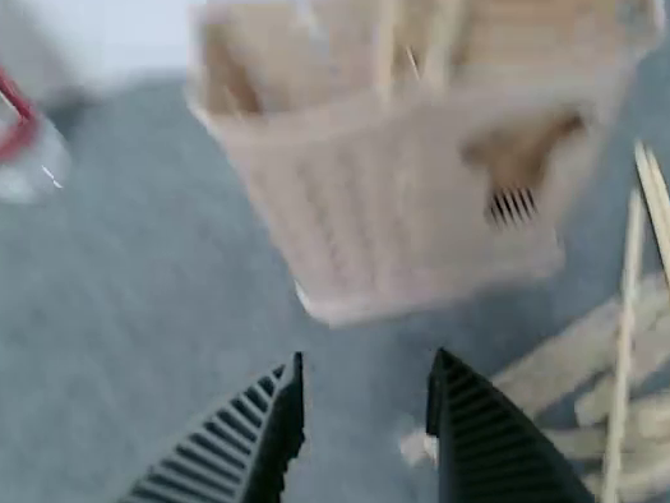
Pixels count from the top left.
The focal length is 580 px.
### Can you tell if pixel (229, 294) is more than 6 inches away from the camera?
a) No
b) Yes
b)

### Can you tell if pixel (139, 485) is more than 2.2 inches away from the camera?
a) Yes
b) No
a)

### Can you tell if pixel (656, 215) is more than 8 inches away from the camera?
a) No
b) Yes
b)

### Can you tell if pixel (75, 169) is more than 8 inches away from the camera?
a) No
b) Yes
b)

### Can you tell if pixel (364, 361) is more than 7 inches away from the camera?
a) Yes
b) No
a)

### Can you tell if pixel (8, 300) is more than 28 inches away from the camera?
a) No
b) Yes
a)

